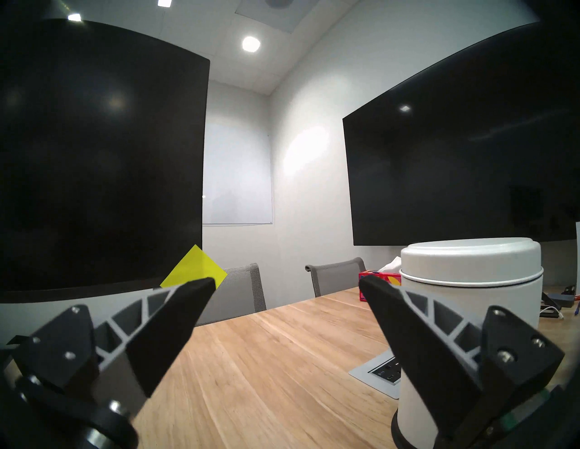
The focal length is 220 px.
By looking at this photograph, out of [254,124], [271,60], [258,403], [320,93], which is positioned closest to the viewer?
[258,403]

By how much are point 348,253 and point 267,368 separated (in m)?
1.408

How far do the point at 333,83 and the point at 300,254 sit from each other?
168.2 centimetres

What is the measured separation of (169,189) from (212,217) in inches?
91.41

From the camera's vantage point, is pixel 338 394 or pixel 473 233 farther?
pixel 473 233

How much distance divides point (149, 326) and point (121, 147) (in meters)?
0.273

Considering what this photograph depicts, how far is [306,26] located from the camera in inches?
73.85

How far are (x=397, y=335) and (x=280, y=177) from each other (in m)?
2.699

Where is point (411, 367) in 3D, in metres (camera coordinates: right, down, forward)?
(0.044, 0.051, 0.070)

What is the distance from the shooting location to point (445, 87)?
96.3 centimetres

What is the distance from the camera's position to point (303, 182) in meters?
2.282

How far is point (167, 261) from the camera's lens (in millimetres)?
295

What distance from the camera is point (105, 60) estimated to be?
21.4 cm

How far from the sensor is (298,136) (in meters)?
2.354

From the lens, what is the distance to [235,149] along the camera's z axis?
271.4 cm

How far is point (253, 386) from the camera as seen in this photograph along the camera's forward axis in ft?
1.284

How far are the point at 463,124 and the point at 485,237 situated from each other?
537mm

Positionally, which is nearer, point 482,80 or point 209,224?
point 482,80

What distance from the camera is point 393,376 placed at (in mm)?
385

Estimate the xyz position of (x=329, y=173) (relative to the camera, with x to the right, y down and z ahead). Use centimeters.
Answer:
(36.9, -44.5, 193.8)

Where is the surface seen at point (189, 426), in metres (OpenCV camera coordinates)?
(-0.152, 0.315, 0.277)

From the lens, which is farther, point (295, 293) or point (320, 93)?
point (295, 293)

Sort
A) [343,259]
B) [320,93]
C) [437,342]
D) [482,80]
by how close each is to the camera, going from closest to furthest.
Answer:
[437,342] < [482,80] < [343,259] < [320,93]
